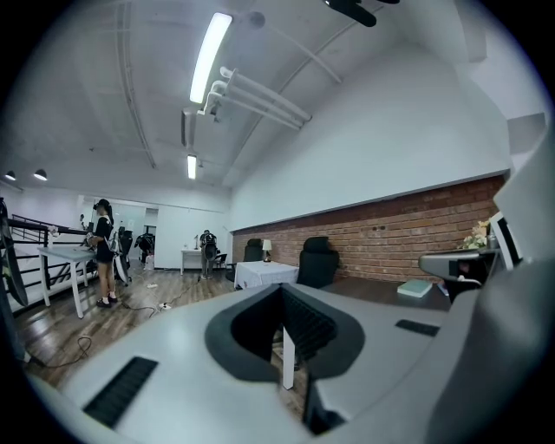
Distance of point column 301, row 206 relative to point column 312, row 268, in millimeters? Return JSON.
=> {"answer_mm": 624}
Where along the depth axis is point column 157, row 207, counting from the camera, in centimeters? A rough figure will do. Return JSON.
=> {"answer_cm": 261}
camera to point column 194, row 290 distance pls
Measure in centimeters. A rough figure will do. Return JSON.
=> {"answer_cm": 159}
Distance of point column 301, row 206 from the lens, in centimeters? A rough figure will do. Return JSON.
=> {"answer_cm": 135}
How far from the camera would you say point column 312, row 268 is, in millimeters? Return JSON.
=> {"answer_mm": 1123}
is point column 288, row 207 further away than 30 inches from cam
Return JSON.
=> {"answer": true}
